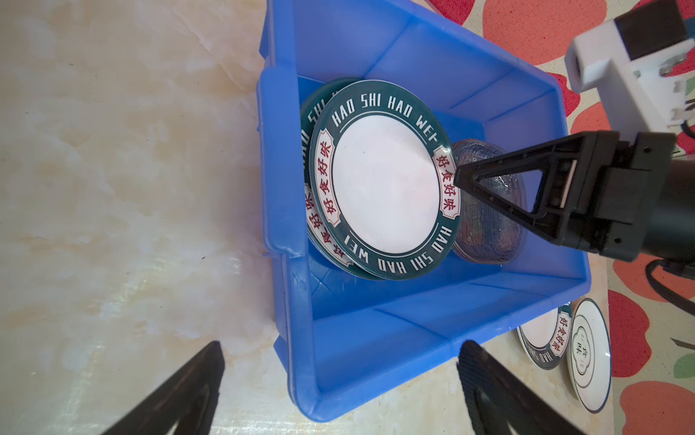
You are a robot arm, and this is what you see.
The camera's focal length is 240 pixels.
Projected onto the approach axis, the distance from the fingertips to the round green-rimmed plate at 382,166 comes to 171 mm.
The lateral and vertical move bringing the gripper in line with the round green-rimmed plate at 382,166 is 42 mm to the right and 18 mm up.
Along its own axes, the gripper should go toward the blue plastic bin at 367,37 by 24 mm to the right and 119 mm up.
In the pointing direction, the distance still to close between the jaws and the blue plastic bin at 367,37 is 176 mm.
